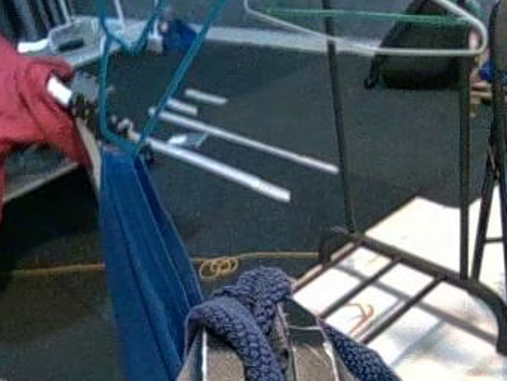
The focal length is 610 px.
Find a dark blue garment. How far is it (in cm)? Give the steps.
Position in the image: (150, 275)
Edge pixels: (110, 293), (197, 278)
Size in pixels = sqrt((197 - 110)^2 + (293 - 278)^2) = 88 px
True size: about 10.8 cm
Distance = focal length * true size / size in pixels = 610 * 10.8 / 88 = 74.9 cm
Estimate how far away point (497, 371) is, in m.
1.18
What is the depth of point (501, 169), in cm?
106.3
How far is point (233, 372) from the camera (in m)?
0.08
